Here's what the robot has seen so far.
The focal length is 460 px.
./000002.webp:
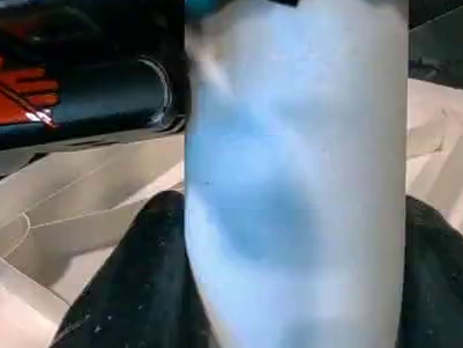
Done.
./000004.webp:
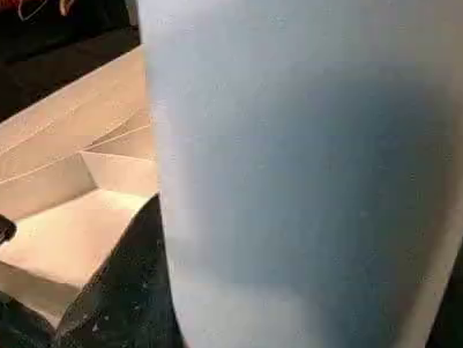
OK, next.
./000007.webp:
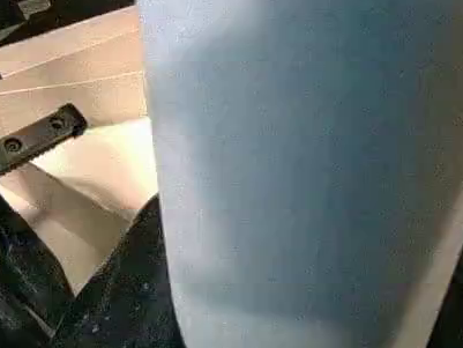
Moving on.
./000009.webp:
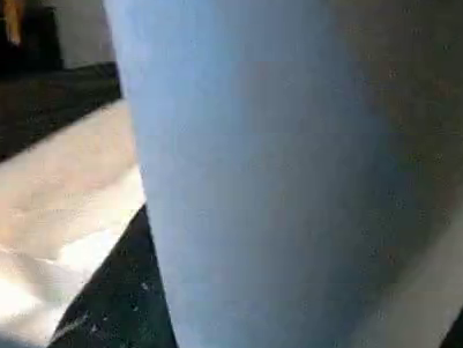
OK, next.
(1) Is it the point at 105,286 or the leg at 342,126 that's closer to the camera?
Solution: The leg at 342,126
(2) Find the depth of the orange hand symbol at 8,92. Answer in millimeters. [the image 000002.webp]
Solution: 78 mm
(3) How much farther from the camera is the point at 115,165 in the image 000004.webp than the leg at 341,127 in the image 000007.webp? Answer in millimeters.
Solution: 299 mm
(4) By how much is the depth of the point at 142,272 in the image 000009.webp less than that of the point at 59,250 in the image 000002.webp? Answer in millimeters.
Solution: 238 mm
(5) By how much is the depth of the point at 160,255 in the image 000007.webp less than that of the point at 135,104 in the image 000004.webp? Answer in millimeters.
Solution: 380 mm
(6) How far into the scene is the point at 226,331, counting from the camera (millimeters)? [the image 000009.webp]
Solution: 63 mm
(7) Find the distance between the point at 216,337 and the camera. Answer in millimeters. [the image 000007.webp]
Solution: 64 mm
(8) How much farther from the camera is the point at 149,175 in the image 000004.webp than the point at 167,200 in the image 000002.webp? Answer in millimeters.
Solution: 242 mm
